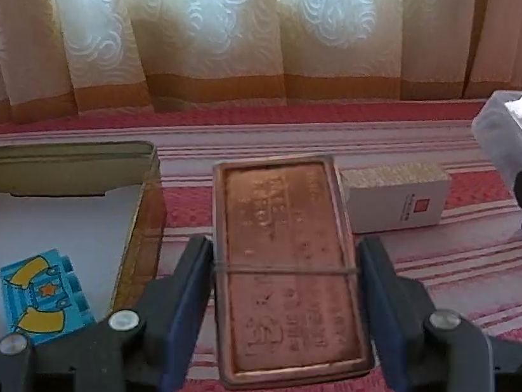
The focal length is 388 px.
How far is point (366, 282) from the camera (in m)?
0.10
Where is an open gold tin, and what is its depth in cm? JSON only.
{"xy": [67, 152], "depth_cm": 26.2}
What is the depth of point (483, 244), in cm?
24.6
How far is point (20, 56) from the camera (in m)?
0.37
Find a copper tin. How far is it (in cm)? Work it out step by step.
Position in the image: (289, 273)
Edge pixels: (215, 277), (356, 265)
Span in pixels = sqrt((356 - 215)^2 + (277 - 265)^2) = 142 px
True span ≈ 4.1 cm
Depth = focal length * true span / span in pixels = 388 * 4.1 / 142 = 11.2 cm
